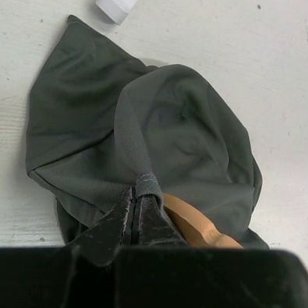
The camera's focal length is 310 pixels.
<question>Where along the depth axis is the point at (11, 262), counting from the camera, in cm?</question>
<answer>3.3 cm.</answer>
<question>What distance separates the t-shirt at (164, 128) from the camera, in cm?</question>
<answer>29.3 cm.</answer>
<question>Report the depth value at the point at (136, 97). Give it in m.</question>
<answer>0.269 m.</answer>
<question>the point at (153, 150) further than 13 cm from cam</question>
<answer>Yes.</answer>
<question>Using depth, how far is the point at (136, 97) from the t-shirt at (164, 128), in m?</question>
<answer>0.042 m.</answer>
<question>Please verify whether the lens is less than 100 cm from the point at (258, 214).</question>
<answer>Yes.</answer>
